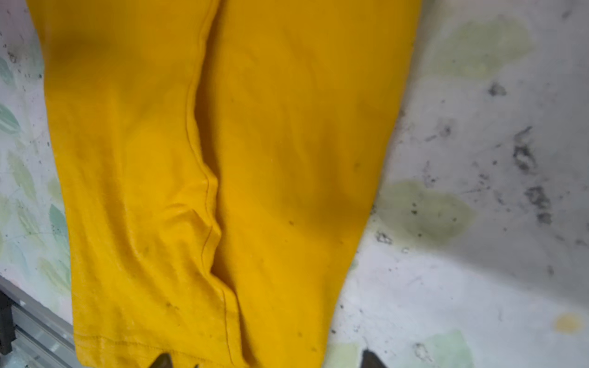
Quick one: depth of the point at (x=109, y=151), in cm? 16.0
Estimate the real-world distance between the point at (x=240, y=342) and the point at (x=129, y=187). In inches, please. 3.9
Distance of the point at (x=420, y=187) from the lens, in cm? 12.4
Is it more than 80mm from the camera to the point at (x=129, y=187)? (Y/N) Y
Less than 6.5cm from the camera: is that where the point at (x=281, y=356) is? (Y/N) N
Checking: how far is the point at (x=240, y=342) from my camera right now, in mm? 165
